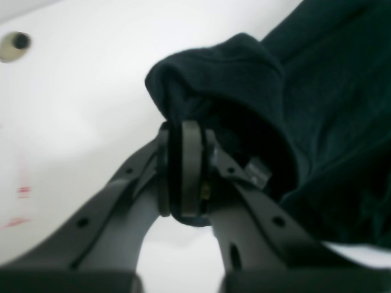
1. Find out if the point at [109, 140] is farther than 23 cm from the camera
yes
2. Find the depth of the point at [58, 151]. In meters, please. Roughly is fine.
0.29 m, roughly.
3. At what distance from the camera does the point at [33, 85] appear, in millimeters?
That's 340 mm.
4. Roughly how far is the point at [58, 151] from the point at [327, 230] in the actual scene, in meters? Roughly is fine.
0.33 m
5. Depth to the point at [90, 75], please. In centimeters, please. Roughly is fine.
Estimated at 34 cm.
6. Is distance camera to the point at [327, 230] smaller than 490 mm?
yes
